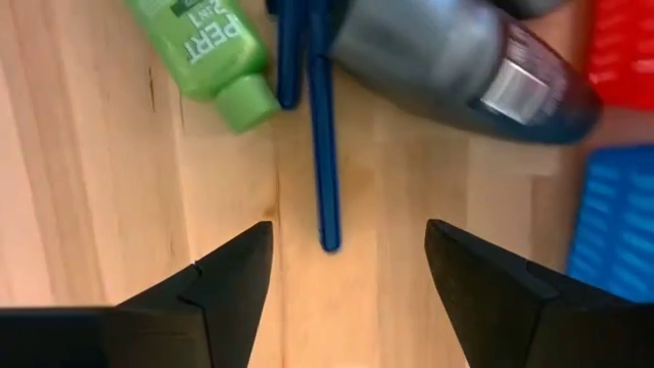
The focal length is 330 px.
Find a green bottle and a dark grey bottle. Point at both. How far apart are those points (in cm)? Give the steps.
Green bottle: pixel (209, 46), depth: about 11.6 cm
Dark grey bottle: pixel (441, 52), depth: about 9.7 cm
Gap in the image plane: about 7.5 cm
Depth gap = 11.6 - 9.7 = 1.9 cm
Total distance = sqrt(gap in the image plane^2 + depth gap^2) = sqrt(7.5^2 + 1.9^2) = 7.7 cm
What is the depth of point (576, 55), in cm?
13.8
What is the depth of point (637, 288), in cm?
12.7
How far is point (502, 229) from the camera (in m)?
0.159
